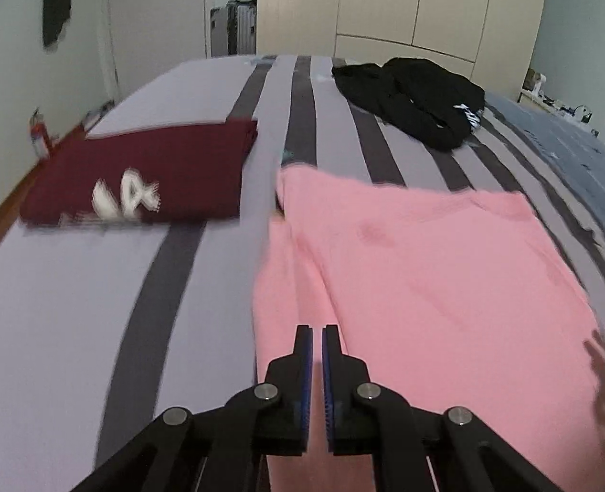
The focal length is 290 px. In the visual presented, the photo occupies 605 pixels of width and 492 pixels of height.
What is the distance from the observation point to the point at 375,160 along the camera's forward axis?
13.86 inches

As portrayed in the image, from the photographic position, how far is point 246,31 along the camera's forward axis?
1.235 meters

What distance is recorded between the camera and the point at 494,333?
179 mm

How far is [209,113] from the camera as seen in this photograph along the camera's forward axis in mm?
439

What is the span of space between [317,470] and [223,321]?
0.376 feet

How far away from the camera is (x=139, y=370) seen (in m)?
0.162

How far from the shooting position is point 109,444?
4.88 inches

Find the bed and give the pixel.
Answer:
(63,324)

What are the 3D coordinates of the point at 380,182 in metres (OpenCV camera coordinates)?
(0.087, -0.072, 0.318)

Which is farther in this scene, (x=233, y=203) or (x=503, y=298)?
(x=233, y=203)

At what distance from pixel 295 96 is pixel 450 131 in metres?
0.282

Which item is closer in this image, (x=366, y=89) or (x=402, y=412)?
(x=402, y=412)

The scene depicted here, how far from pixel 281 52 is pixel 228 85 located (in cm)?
94.6

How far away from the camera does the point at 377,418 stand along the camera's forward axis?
0.208ft

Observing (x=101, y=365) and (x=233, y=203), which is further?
(x=233, y=203)

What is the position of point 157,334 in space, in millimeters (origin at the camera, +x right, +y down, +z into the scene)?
(-103, 61, 182)

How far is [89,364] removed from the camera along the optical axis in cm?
16.0

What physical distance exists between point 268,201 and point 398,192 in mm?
133
